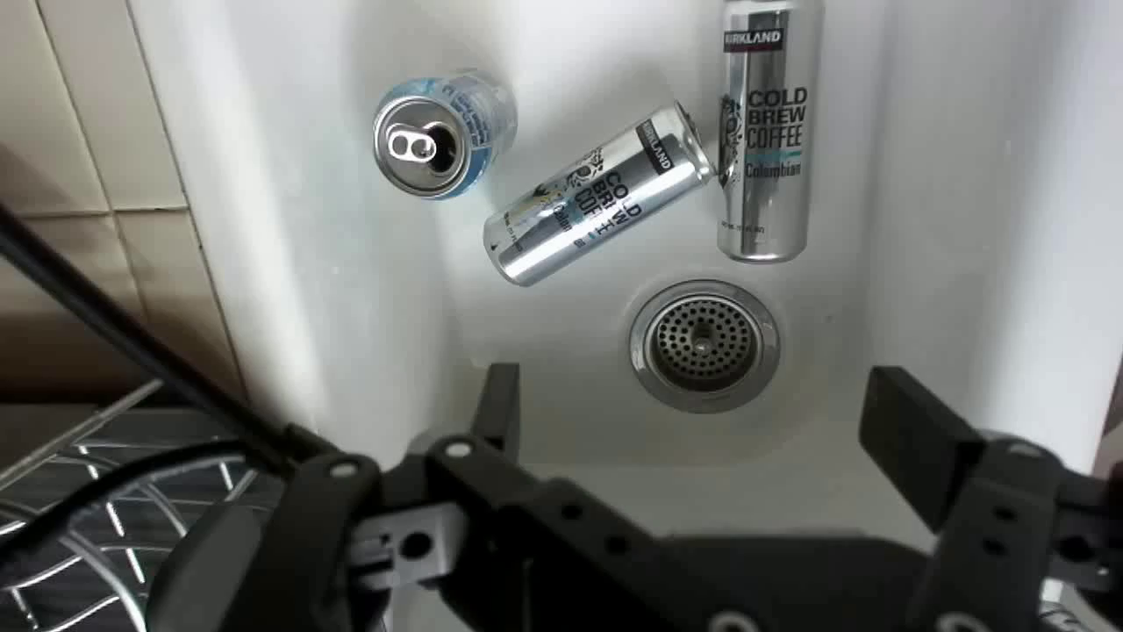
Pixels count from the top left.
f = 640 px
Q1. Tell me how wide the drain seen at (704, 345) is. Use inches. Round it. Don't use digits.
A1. four inches

